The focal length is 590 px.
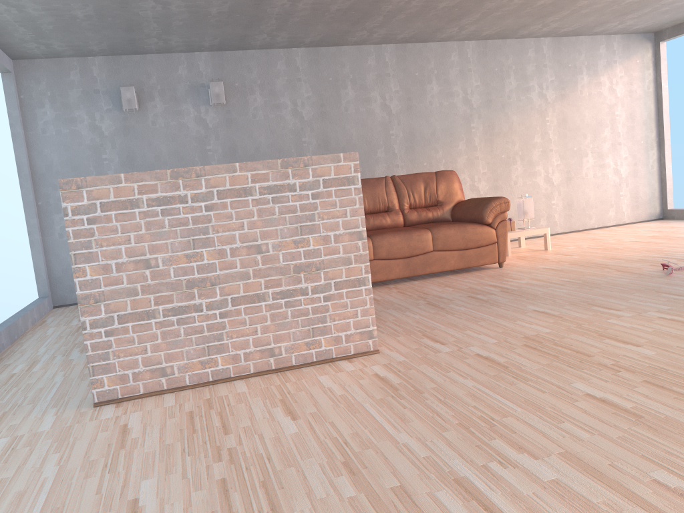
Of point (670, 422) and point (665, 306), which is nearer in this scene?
point (670, 422)

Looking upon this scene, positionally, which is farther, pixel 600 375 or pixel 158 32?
pixel 158 32

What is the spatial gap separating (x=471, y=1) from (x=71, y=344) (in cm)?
450

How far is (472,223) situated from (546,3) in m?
2.38

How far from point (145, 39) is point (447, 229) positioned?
3333 mm

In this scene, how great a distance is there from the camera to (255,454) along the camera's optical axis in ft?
6.74

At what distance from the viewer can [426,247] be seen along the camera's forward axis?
206 inches

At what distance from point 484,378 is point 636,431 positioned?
29.0 inches

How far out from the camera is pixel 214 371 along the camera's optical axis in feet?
9.51

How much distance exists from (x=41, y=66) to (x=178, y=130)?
4.63 feet

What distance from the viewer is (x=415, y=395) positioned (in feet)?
8.03

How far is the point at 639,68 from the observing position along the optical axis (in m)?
7.78

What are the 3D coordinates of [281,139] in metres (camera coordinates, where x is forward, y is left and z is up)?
(6.55, 0.67, 1.29)

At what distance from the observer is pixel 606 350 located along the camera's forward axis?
2.76 metres

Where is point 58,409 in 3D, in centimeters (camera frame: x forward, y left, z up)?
(279, 133, -72)

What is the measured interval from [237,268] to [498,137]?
526 cm

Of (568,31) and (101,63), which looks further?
(568,31)

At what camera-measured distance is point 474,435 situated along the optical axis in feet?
6.60

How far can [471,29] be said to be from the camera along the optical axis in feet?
21.4

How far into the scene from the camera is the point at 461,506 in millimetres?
1588

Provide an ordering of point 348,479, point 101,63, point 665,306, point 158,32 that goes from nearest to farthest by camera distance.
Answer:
point 348,479
point 665,306
point 158,32
point 101,63

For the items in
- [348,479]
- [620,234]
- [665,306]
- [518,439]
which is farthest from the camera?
[620,234]

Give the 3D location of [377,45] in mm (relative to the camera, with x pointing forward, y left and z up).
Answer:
(6773, -409, 2417)
